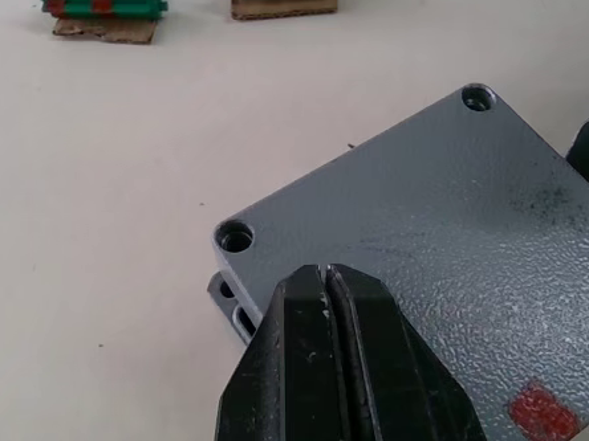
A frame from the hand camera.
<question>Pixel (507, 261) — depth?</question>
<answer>roughly 108 millimetres</answer>
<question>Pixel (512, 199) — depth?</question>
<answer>roughly 114 millimetres</answer>
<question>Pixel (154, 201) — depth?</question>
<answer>roughly 179 millimetres</answer>
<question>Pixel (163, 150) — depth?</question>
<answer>roughly 189 millimetres</answer>
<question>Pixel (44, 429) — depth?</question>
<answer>roughly 145 millimetres</answer>
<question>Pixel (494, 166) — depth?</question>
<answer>roughly 118 millimetres</answer>
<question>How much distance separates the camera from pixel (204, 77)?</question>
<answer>roughly 205 millimetres</answer>
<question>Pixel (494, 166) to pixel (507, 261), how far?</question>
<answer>roughly 23 millimetres</answer>
